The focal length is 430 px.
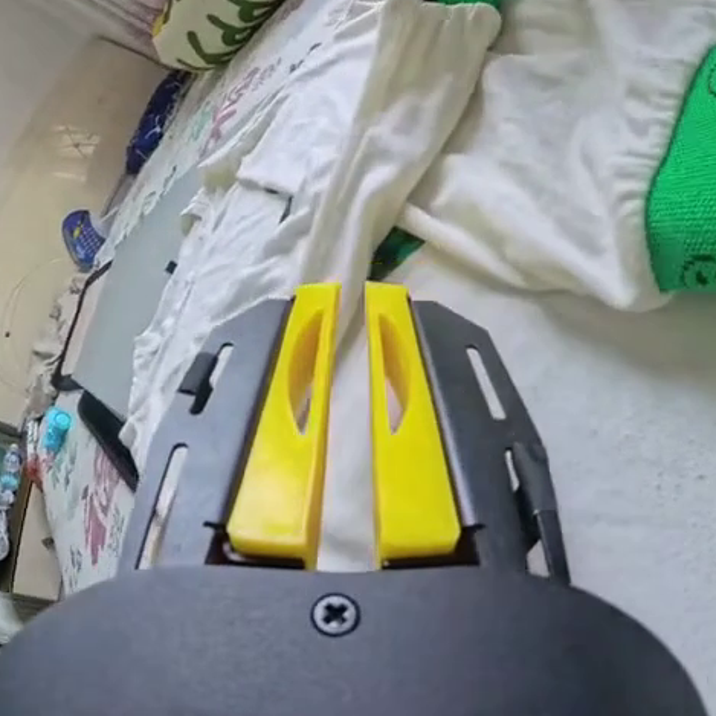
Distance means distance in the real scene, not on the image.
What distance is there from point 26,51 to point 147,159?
1316mm

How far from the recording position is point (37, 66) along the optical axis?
172.7 centimetres

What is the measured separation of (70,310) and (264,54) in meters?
1.477

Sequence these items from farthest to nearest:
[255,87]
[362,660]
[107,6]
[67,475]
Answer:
[107,6]
[67,475]
[255,87]
[362,660]

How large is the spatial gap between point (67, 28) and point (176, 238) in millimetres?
2551

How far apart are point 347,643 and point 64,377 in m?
1.815

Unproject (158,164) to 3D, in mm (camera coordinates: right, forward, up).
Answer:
(-776, 1425, 720)

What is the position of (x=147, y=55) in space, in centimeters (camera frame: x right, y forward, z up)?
(-135.2, 206.0, 185.5)

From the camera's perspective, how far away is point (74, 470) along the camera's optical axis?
90.2cm

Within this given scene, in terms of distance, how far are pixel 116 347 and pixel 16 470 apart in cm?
137.8

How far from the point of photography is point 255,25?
41.93 inches

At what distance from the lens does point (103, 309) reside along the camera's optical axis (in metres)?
1.171

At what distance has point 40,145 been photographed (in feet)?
5.976

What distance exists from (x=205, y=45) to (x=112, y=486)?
53.93 inches

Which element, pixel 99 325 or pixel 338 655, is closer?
pixel 338 655

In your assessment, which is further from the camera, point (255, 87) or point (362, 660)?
point (255, 87)

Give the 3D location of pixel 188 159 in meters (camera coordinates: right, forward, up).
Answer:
(-0.442, 0.975, 0.500)

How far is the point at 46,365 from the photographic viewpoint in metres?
1.572

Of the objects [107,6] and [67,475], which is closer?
[67,475]

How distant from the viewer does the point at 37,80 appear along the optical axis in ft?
5.732

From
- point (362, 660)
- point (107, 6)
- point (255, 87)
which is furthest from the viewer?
point (107, 6)

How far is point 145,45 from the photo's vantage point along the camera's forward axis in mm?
1913

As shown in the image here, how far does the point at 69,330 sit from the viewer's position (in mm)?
1613
